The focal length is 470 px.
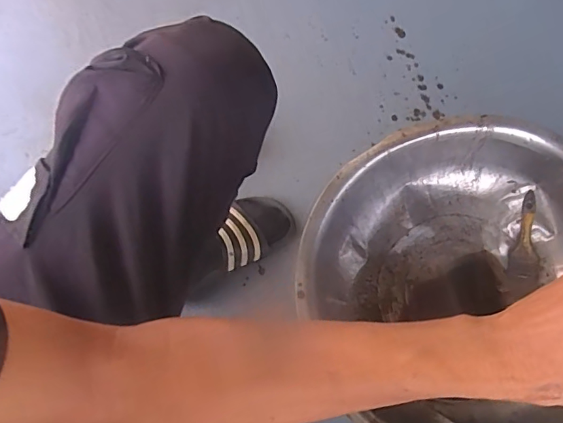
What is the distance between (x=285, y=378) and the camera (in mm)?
297

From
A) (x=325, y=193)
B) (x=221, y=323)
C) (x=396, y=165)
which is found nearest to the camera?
(x=221, y=323)

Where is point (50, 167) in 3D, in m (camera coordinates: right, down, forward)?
(-0.165, -0.031, 0.394)

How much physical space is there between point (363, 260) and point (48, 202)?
51.5cm

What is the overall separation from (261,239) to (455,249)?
0.340 metres

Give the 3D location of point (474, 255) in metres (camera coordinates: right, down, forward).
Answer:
(0.344, 0.077, 0.785)

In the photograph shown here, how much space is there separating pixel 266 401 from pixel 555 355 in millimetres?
177

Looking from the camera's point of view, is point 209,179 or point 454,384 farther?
point 209,179

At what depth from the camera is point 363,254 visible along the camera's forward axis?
0.794 meters

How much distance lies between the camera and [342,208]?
74.6 centimetres

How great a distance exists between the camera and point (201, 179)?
0.393 metres

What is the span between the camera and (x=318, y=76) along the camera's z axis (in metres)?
0.949

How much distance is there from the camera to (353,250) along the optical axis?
78.3 cm

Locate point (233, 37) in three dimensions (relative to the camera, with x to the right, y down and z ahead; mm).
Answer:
(-36, -142, 411)

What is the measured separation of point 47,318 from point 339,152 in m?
0.657

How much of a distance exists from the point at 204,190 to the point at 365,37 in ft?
2.328

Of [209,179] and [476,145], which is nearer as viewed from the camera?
[209,179]

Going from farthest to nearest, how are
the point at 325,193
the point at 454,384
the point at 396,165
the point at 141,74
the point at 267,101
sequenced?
the point at 396,165 > the point at 325,193 > the point at 267,101 > the point at 141,74 > the point at 454,384

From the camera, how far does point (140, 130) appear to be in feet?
1.243

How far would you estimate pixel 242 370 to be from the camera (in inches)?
12.03

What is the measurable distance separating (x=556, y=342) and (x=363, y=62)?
0.809m

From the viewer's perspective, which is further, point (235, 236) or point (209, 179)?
point (235, 236)

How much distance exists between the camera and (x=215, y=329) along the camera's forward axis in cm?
32.2
